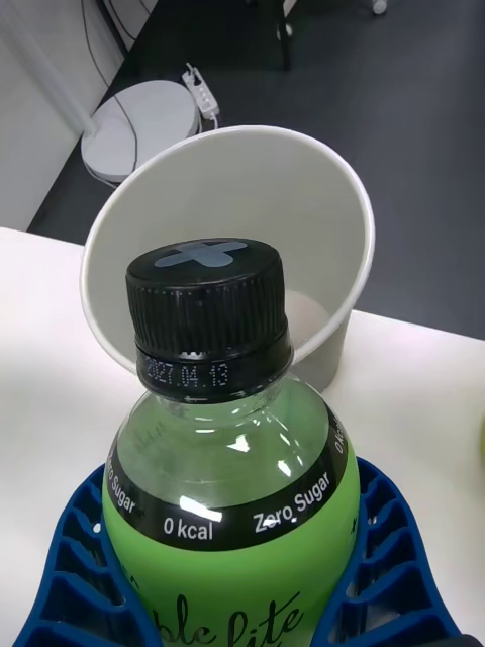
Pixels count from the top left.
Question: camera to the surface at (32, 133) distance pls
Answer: 5.3 feet.

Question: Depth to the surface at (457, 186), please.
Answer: 4.2 feet.

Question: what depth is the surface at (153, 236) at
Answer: 1.2 feet.

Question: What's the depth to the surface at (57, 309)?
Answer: 1.9 feet.

